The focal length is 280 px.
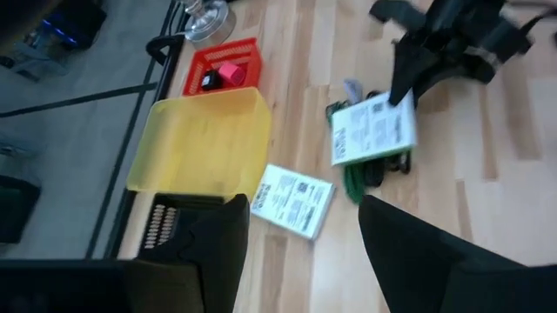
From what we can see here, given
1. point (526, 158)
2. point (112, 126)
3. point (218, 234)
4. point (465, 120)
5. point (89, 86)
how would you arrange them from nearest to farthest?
1. point (218, 234)
2. point (526, 158)
3. point (465, 120)
4. point (112, 126)
5. point (89, 86)

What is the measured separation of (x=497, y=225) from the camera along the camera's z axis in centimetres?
32.1

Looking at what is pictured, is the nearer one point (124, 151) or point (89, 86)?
point (124, 151)

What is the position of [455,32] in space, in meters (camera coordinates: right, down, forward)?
(0.191, -0.138, 0.304)

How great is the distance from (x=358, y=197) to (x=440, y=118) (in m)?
0.160

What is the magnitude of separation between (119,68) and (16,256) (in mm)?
1708

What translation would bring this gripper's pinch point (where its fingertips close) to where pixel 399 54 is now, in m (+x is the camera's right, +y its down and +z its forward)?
(0.133, -0.145, 0.227)

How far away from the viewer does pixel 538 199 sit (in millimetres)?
314

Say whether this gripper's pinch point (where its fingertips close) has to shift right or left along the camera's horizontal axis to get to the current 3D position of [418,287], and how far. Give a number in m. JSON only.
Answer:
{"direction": "right", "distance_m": 0.024}

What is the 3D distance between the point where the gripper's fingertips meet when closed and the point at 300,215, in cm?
30.4

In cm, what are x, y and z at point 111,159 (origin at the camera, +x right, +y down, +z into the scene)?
(-125.1, 0.1, 207.6)

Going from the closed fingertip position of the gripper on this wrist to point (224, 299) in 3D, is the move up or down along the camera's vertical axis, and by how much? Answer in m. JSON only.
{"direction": "down", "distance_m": 0.019}

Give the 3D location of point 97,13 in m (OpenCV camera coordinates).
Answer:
(-1.956, -1.565, 2.984)

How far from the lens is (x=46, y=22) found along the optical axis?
2693mm

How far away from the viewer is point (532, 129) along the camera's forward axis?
1.116ft

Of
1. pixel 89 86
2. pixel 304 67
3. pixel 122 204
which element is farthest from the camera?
pixel 89 86

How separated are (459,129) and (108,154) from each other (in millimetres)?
2337

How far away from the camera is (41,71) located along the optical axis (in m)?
3.180

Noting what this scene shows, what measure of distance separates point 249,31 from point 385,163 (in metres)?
0.440

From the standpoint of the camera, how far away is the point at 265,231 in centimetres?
44.0

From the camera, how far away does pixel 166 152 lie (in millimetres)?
590

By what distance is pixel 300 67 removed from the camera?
0.533 meters

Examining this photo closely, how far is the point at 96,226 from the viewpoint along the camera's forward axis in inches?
73.64

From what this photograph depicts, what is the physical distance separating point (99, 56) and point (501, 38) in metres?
3.369

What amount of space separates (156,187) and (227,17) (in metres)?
0.414

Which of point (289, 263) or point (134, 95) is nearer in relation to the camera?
point (289, 263)

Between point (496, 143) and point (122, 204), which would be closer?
point (496, 143)
